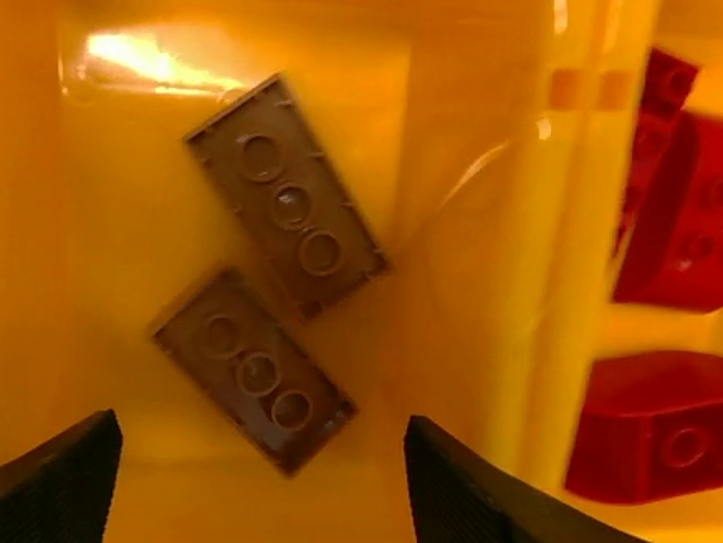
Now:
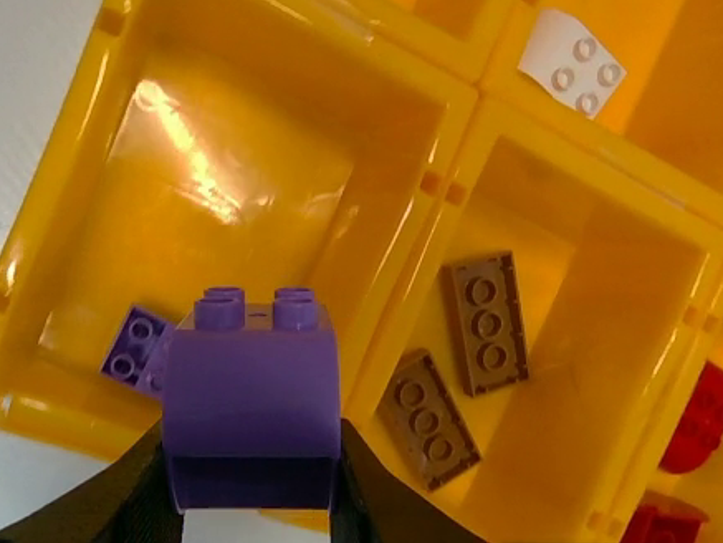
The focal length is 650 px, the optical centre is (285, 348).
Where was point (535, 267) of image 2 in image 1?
[350, 77]
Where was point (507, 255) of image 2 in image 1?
[273, 84]
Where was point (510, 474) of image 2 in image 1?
[398, 421]
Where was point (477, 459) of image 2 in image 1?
[351, 410]
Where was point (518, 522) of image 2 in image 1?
hidden
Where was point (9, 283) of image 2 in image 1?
out of view
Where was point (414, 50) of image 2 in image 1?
out of view
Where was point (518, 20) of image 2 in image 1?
out of view
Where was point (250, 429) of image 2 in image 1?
moved
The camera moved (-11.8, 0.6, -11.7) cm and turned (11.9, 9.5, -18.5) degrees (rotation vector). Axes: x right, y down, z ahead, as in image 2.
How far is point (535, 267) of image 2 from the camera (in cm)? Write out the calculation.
In image 1: (350, 77)
Lens distortion: small
Without the rotation = (350, 77) rotated by (-11.9, -9.5, 18.5) degrees = (299, 240)
Disparity in x = 299 - 535 = -236 px
Pixels from centre = 299 - 285 = 14 px
Depth = (focal length * move right - pixels from centre * move ahead) / disparity = (650 * (-11.8) - 14 * (-11.7)) / (-236) = (-7670 - (-163.8)) / (-236) = -7506.2 / (-236) = 31.8 cm
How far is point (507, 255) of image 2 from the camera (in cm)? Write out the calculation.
In image 1: (273, 84)
Lens distortion: small
Without the rotation = (273, 84) rotated by (-11.9, -9.5, 18.5) degrees = (229, 220)
Disparity in x = 229 - 507 = -278 px
Pixels from centre = 229 - 285 = -56 px
Depth = (focal length * move right - pixels from centre * move ahead) / disparity = (650 * (-11.8) - (-56) * (-11.7)) / (-278) = (-7670 - 655.2) / (-278) = -8325.2 / (-278) = 29.9 cm
